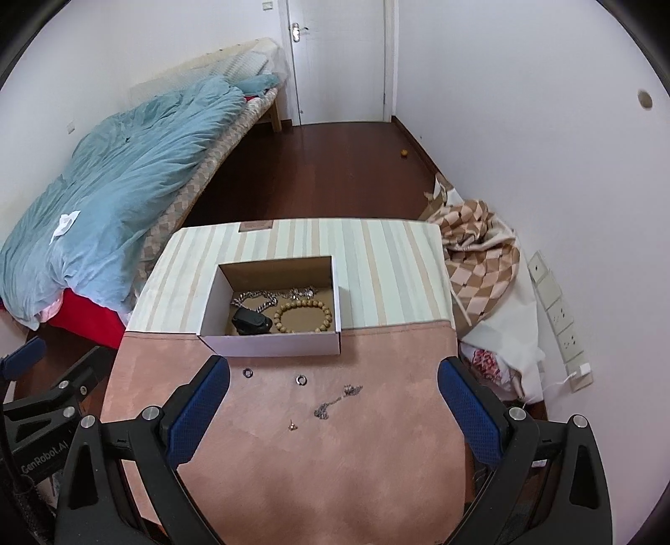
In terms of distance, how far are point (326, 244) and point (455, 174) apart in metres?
1.052

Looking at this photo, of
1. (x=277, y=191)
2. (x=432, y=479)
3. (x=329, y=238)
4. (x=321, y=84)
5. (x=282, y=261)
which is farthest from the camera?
(x=321, y=84)

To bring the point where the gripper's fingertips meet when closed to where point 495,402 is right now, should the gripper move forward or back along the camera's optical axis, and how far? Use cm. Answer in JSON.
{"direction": "back", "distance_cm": 5.9}

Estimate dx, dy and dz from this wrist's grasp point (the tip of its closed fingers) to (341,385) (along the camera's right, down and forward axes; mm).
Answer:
(9, 93, 186)

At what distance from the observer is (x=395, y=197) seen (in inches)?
50.97

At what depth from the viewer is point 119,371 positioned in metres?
0.319

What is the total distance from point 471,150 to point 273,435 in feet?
4.058

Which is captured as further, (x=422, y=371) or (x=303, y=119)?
(x=303, y=119)

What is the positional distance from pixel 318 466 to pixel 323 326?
0.191 meters

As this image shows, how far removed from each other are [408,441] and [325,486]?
11.4 cm

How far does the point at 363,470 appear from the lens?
9.73 inches

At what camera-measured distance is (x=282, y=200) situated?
131.4 cm

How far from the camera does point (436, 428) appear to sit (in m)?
0.271

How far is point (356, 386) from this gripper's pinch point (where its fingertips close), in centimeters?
20.9

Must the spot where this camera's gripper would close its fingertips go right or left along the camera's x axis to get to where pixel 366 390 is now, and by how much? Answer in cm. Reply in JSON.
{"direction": "right", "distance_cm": 4.2}

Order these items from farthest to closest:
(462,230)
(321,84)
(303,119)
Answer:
1. (303,119)
2. (321,84)
3. (462,230)

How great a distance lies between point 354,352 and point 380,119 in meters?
2.415

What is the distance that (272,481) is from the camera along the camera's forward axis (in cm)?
24.0

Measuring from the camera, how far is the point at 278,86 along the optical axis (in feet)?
5.089

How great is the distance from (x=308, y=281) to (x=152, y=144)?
80.5cm

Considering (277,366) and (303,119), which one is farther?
(303,119)

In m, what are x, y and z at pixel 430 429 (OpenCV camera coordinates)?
(0.122, 0.181, 0.272)

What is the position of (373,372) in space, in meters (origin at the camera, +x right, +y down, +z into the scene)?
(0.053, 0.115, 0.325)

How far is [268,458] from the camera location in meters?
0.258

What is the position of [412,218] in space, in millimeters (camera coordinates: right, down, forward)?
(386, -322, 1187)

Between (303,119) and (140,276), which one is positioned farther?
(303,119)

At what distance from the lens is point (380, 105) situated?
6.317 feet
